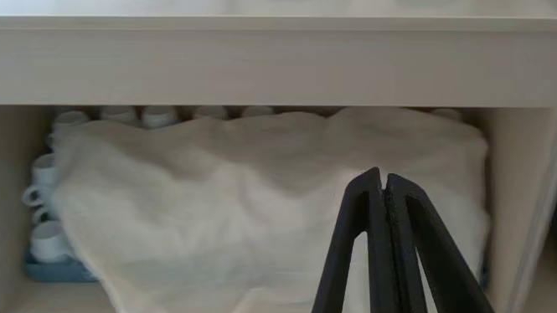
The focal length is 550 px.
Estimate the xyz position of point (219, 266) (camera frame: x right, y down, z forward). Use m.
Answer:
(-0.096, 0.182, 0.896)

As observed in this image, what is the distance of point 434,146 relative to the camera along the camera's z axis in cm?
86.8

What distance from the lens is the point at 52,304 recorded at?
934mm

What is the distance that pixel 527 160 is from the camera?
697mm

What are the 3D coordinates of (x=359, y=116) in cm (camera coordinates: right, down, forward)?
(14.4, -6.9, 95.3)

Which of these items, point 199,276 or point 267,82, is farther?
point 199,276

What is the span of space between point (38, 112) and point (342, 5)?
0.672 metres

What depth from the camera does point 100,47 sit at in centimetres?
62.6

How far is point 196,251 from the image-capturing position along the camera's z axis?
890 mm

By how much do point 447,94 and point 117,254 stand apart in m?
0.590

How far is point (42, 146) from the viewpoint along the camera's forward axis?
1.052 metres

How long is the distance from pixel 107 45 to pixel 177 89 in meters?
0.084

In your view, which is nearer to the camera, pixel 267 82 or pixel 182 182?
pixel 267 82

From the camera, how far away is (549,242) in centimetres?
95.1

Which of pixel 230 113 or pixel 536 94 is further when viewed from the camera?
pixel 230 113

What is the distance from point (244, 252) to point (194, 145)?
195 millimetres

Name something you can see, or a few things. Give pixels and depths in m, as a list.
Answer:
- cloth-covered shelf (270, 231): 0.856 m

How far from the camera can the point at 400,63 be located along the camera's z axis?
59.3cm
